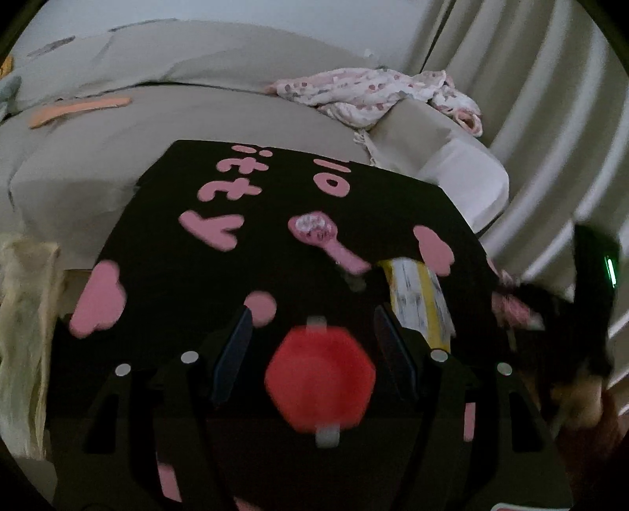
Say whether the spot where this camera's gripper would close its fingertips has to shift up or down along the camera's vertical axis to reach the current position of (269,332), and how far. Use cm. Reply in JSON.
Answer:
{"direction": "down", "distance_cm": 2.9}

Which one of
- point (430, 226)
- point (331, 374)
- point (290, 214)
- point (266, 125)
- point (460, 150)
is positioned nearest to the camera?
point (331, 374)

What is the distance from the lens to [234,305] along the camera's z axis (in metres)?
0.184

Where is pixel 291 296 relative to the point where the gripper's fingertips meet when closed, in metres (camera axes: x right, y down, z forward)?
(-0.017, 0.004, 0.074)

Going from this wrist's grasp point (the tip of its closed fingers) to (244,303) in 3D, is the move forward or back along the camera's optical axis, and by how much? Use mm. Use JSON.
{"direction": "forward", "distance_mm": 57}

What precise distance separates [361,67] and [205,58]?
0.615 meters

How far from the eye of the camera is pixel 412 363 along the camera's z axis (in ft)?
0.234

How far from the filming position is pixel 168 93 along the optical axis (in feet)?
1.770

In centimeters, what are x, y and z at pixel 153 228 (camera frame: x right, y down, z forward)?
(-16.2, -2.2, 20.8)

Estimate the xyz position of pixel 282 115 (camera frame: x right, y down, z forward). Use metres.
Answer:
(-0.083, -0.381, 0.603)

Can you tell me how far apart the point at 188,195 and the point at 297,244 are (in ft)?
0.472

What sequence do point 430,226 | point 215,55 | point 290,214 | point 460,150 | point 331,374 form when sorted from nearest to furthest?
point 331,374, point 290,214, point 430,226, point 460,150, point 215,55

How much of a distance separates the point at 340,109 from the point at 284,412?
81.3 centimetres

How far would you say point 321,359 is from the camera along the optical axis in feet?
0.463

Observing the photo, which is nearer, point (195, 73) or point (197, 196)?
point (197, 196)

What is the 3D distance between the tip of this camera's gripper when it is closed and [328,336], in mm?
33

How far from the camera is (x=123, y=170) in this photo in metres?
0.323

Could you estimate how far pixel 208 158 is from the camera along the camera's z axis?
31.5cm

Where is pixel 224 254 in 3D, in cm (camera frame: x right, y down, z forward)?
(-8.1, 0.4, 21.4)

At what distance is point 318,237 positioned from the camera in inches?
9.66

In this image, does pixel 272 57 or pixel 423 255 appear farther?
pixel 272 57

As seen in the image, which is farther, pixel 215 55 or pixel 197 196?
pixel 215 55

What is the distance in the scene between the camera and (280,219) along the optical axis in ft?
0.869

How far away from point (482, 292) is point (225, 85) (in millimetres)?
971

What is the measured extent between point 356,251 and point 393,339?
6.99 inches

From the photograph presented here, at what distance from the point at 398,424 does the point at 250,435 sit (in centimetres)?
11.2

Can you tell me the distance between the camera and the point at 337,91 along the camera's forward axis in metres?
0.695
